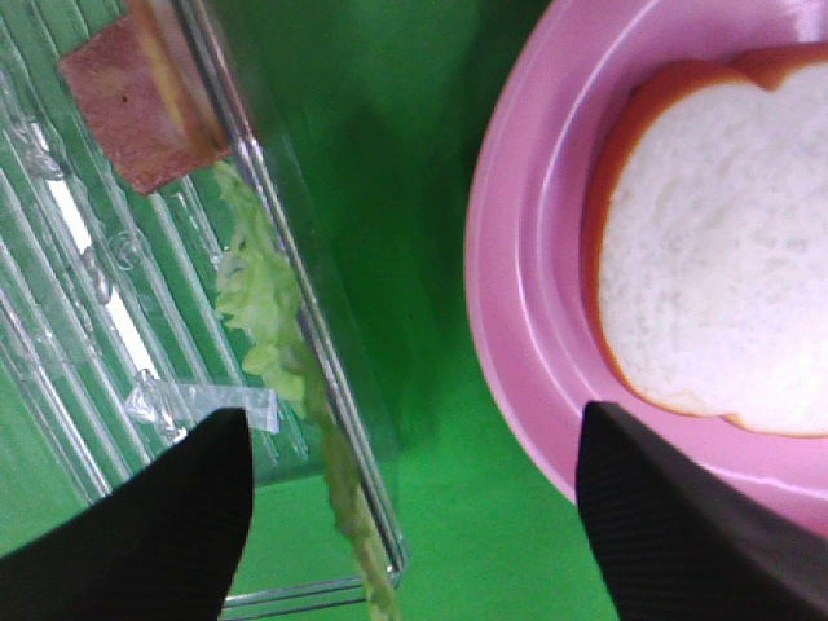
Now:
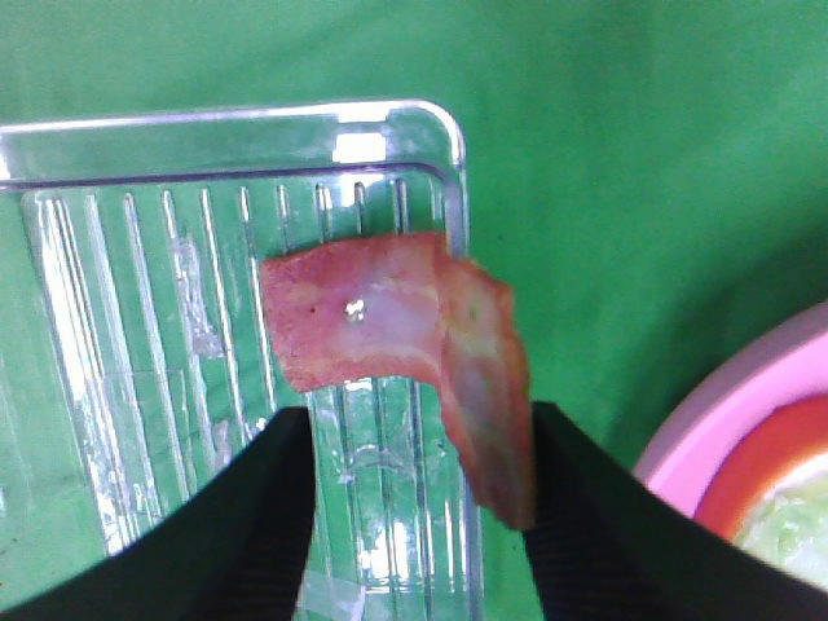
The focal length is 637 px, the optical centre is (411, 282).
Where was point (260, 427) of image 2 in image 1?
[126, 246]
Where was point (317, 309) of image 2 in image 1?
[129, 98]
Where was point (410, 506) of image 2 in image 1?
hidden
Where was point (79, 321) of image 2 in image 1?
out of view
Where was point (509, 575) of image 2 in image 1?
[414, 351]
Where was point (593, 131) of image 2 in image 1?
out of view
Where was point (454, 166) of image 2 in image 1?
out of view
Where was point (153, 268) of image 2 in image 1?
out of view
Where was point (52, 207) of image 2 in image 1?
out of view
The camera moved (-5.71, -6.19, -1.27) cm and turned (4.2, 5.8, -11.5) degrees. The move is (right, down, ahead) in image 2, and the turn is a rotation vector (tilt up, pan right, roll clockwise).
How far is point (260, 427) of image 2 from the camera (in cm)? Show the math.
Match in image 1: (126, 246)
Lens distortion: small
Corrected for the turn = (126, 246) rotated by (-4.2, -5.8, 11.5) degrees = (56, 226)
Disparity in x = 56 - 260 = -204 px
Pixels from centre = 56 - 411 = -355 px
Depth = (focal length * move right - pixels from centre * move ahead) / disparity = (637 * (-5.71) - (-355) * (-1.27)) / (-204) = (-3637.27 - 450.85) / (-204) = -4088.12 / (-204) = 20.0 cm
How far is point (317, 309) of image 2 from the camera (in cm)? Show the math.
Match in image 1: (129, 98)
Lens distortion: small
Corrected for the turn = (129, 98) rotated by (-4.2, -5.8, 11.5) degrees = (96, 80)
Disparity in y = 80 - 309 = -229 px
Pixels from centre = 80 - 282 = -202 px
Depth = (focal length * move down - pixels from centre * move ahead) / disparity = (637 * (-6.19) - (-202) * (-1.27)) / (-229) = (-3943.03 - 256.54) / (-229) = -4199.57 / (-229) = 18.3 cm
